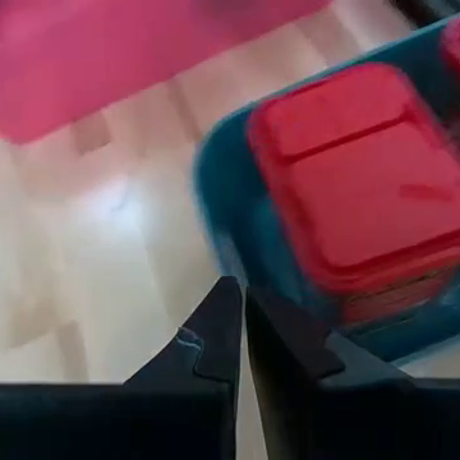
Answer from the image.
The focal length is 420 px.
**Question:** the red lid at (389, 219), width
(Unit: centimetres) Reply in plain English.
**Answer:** My estimate is 4.7 centimeters.

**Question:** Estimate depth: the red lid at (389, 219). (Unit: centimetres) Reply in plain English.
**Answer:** Roughly 10.4 centimeters.

